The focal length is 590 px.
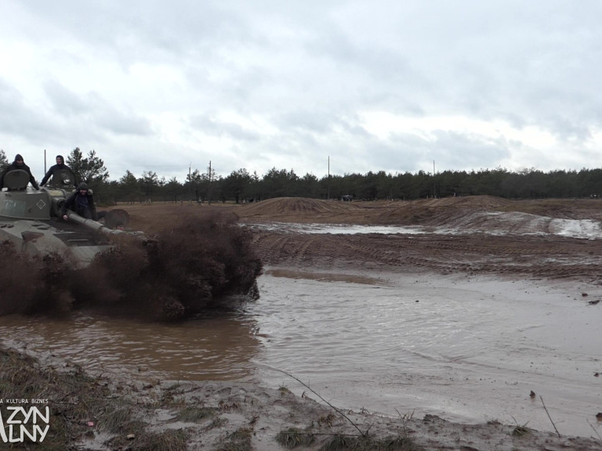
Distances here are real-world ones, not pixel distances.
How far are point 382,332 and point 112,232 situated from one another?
17.7ft

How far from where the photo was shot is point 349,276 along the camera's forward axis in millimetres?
15488

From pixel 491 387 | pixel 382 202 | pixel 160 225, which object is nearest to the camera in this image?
pixel 491 387

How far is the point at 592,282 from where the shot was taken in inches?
492

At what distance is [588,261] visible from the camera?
50.3 feet

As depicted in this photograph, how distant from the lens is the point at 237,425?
15.1 ft

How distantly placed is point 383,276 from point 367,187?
54.8 metres

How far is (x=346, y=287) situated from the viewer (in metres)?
13.4

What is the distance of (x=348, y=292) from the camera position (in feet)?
41.6

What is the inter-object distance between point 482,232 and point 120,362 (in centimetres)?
2019

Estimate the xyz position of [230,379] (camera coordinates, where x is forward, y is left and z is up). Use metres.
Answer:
(6.44, 0.77, -1.69)

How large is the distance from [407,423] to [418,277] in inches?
413

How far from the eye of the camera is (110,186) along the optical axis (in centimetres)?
5068

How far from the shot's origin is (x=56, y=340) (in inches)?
323

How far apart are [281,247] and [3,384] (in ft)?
48.6

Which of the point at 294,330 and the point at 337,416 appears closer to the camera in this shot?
the point at 337,416

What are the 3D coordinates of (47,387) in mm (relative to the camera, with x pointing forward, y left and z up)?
(5162, 2252, -1445)

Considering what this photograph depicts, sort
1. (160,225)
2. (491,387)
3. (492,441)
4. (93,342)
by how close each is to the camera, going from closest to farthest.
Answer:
1. (492,441)
2. (491,387)
3. (93,342)
4. (160,225)

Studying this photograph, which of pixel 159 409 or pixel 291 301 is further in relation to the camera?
pixel 291 301

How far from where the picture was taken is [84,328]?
358 inches

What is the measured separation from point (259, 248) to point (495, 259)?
294 inches

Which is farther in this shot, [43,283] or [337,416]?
[43,283]

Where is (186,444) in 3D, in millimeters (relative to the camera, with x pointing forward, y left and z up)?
(4114, 809, -1542)
